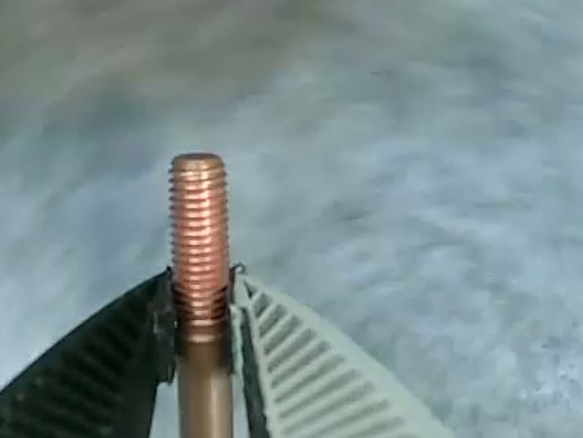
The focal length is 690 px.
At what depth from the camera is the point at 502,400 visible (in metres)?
0.161

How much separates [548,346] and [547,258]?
2.1cm

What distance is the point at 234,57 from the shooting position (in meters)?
0.133

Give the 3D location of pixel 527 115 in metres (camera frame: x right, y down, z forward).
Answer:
(0.046, -0.020, 0.140)

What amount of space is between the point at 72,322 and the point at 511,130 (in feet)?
0.330

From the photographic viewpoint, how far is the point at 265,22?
0.431ft

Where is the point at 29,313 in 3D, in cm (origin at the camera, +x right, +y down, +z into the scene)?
(-5.8, 2.1, 14.9)

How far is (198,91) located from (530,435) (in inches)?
4.23

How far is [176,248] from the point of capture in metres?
0.121

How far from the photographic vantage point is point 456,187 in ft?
0.473

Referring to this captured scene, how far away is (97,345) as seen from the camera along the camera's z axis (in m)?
0.109

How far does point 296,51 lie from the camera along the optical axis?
13.4cm

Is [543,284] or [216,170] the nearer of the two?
[216,170]

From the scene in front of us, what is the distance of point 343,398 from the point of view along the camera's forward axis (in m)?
0.098

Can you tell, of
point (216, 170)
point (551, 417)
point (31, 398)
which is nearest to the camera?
point (31, 398)

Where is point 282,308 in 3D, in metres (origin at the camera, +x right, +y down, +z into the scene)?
(-0.002, 0.015, 0.119)

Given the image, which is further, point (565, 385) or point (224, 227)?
point (565, 385)

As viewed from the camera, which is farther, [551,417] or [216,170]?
[551,417]

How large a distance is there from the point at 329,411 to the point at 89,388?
0.114ft

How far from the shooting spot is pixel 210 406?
0.126m

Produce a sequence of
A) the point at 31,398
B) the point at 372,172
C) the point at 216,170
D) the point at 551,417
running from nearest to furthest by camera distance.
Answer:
the point at 31,398
the point at 216,170
the point at 372,172
the point at 551,417

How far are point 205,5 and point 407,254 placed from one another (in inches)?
2.59

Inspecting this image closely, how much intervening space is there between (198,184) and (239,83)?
0.028 m
